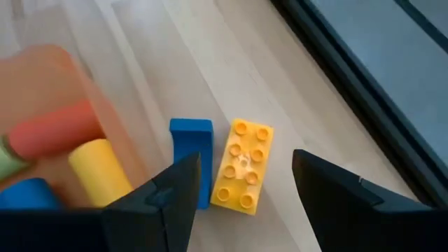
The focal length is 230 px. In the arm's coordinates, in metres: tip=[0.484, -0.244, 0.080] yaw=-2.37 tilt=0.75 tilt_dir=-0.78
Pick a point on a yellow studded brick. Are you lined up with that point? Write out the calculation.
Yellow studded brick: pixel (244, 164)
Going straight down, the gripper lands at: (241, 183)
Offset right in the image: about 0.002 m
Offset up in the image: about 0.013 m
Image right, in the arm's axes = (cos(yaw), sin(yaw)) = (cos(-2.37), sin(-2.37)) = (-0.717, -0.697)
Image up, in the arm's axes = (-sin(yaw), cos(yaw)) = (0.697, -0.717)
Move = offset right * image right + offset up * image up = 0.002 * (-0.717, -0.697) + 0.013 * (0.697, -0.717) = (0.008, -0.011) m
New position = tip + move = (0.484, -0.244) + (0.008, -0.011) = (0.492, -0.255) m
Length of the move = sqrt(0.008^2 + (-0.011)^2) = 0.014 m
Lined up (within 0.02 m)? 0.014 < 0.02, so yes
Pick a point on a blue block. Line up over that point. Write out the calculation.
Blue block: pixel (192, 139)
Going straight down, the gripper lands at: (241, 183)
Offset right in the image: about -0.035 m
Offset up in the image: about 0.029 m
Image right, in the arm's axes = (cos(yaw), sin(yaw)) = (cos(-2.37), sin(-2.37)) = (-0.717, -0.697)
Image up, in the arm's axes = (-sin(yaw), cos(yaw)) = (0.697, -0.717)
Move = offset right * image right + offset up * image up = -0.035 * (-0.717, -0.697) + 0.029 * (0.697, -0.717) = (0.045, 0.004) m
New position = tip + move = (0.484, -0.244) + (0.045, 0.004) = (0.529, -0.240) m
Length of the move = sqrt(0.045^2 + 0.004^2) = 0.045 m
Lined up before moving (within 0.02 m)? 0.045 >= 0.02, so no
